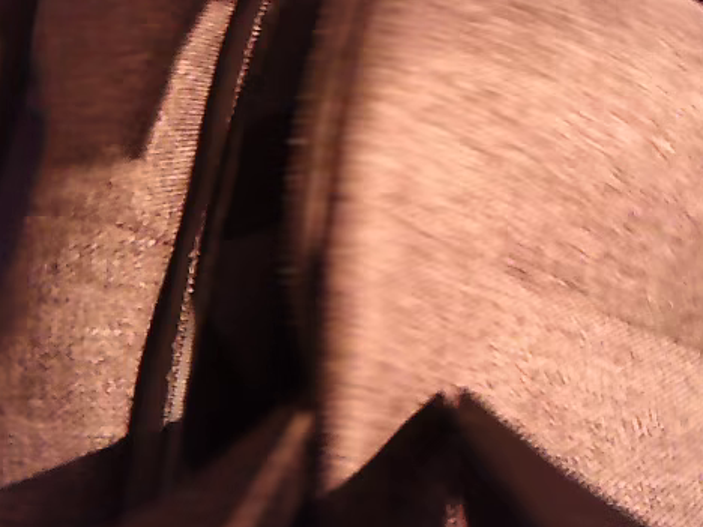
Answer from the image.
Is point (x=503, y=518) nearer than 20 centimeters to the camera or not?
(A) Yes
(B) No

A

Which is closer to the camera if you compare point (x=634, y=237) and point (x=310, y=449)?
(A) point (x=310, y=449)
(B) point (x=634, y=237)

A

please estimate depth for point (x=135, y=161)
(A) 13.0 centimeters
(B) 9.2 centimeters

A

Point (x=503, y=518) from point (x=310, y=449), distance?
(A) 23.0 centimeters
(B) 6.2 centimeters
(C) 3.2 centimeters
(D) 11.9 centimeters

C

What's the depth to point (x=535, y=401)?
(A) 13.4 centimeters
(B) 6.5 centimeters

A

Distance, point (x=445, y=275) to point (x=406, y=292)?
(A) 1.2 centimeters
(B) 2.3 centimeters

A

